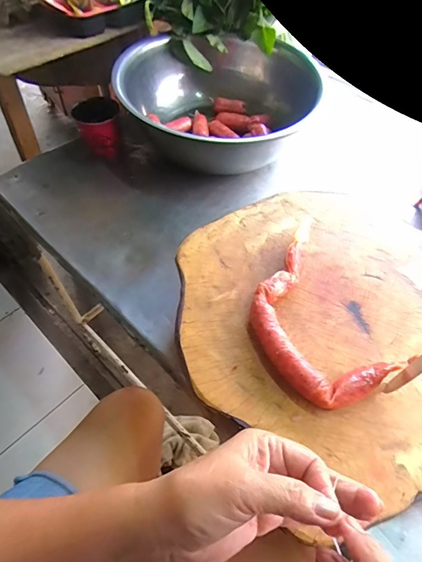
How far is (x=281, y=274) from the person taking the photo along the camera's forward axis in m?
0.420

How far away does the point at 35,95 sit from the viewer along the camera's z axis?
7.229ft

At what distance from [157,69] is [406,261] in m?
0.602

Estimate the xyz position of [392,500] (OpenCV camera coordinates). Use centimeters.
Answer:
(15.6, 18.9, 31.4)

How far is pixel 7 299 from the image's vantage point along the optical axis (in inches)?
55.40

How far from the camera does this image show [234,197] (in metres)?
0.662

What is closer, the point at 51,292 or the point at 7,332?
the point at 7,332

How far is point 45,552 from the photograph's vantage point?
0.237 metres

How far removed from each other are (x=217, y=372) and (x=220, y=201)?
36.1 cm

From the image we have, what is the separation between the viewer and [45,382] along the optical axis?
1.137 meters

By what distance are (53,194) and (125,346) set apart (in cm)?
75.0

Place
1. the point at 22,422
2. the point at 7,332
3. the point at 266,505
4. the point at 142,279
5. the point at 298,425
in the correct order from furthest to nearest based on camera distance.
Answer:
the point at 7,332 > the point at 22,422 > the point at 142,279 > the point at 298,425 > the point at 266,505

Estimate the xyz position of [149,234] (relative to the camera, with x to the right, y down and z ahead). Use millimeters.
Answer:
(-102, -76, 603)

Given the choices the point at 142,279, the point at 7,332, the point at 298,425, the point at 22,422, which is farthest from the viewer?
the point at 7,332

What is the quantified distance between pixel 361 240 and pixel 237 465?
1.179ft

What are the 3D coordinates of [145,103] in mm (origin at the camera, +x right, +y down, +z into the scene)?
(-130, -350, 722)

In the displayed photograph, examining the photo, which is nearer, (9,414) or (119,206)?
(119,206)

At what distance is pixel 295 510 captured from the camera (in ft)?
0.708

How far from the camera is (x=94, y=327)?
1283mm

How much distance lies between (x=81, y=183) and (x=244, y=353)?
0.471m

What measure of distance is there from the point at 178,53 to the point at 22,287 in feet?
3.409

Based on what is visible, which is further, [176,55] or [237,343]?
[176,55]

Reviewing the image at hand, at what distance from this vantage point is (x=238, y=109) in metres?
0.788
